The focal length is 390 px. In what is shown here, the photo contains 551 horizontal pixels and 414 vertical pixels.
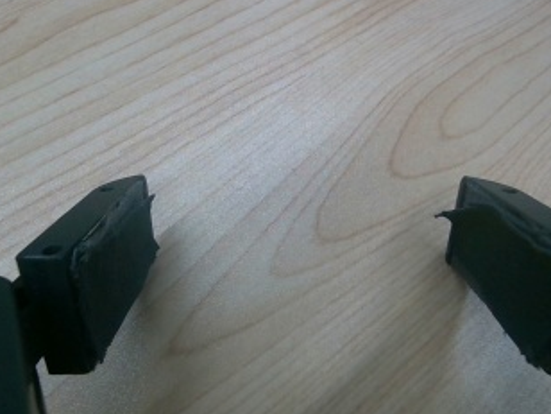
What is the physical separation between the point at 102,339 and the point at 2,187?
0.226ft

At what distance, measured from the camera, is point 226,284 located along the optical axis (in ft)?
0.324

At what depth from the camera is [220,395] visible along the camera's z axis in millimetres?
88

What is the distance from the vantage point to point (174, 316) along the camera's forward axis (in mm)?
95

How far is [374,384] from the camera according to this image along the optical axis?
90 millimetres

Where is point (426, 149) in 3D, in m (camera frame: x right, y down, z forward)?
(0.045, -0.017, 0.116)

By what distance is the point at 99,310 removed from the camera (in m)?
0.067

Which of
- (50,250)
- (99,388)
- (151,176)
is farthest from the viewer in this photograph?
(151,176)

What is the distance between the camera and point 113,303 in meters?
0.072

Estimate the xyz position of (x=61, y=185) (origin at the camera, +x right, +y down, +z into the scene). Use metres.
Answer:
(-0.061, -0.006, 0.109)

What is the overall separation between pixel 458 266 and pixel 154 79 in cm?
10.7

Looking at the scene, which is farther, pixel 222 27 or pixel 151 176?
pixel 222 27

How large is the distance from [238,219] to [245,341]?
32mm

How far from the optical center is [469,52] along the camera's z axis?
13.3cm

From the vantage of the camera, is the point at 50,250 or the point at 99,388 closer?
the point at 50,250

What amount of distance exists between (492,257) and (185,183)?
7.8 cm

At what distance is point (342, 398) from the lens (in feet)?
0.290

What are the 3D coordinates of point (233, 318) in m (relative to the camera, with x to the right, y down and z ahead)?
(-0.010, 0.027, 0.095)

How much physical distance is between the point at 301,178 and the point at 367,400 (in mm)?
59

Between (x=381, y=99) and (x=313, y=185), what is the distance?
39 mm

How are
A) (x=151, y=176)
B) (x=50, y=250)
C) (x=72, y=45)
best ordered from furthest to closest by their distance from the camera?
1. (x=72, y=45)
2. (x=151, y=176)
3. (x=50, y=250)

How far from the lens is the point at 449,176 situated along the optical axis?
113 millimetres

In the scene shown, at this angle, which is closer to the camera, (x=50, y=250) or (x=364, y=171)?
(x=50, y=250)
